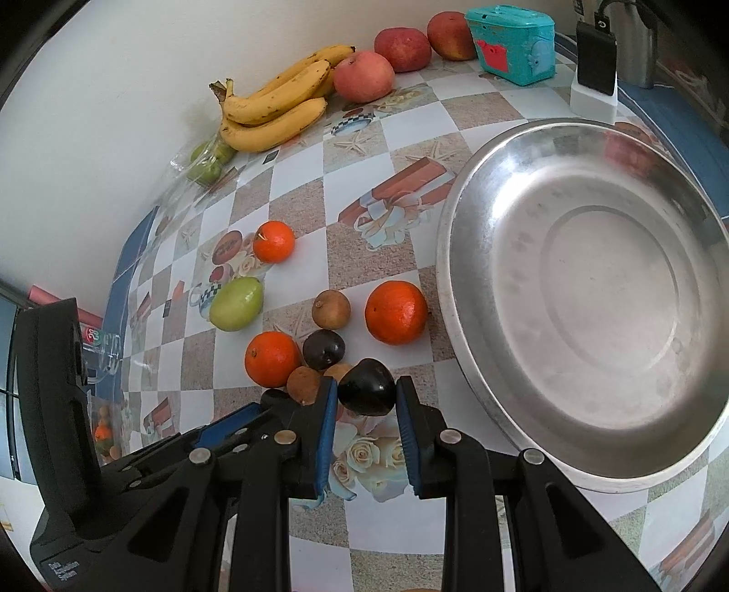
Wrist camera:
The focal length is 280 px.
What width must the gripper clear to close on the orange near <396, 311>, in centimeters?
3.5 cm

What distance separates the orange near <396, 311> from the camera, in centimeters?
14.5 cm

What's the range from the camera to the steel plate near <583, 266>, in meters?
0.133 m

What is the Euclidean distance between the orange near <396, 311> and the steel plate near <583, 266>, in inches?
4.9 in

